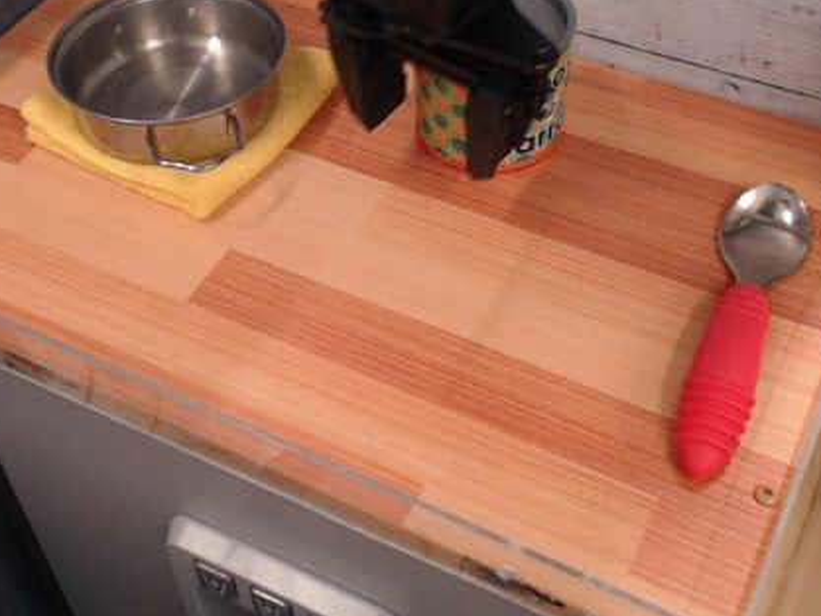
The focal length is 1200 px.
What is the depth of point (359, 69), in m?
0.45
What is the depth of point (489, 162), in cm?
44.3
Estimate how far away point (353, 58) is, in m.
0.45
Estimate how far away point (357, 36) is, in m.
0.44
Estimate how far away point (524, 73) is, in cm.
41.5
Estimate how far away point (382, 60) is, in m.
0.46
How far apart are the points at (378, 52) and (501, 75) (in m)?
0.06
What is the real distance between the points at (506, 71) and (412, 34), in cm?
3.6
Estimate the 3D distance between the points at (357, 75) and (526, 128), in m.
0.07
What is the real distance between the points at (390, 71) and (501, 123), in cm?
7.0
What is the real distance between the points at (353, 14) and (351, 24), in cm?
0.5
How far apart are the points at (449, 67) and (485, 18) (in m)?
0.03
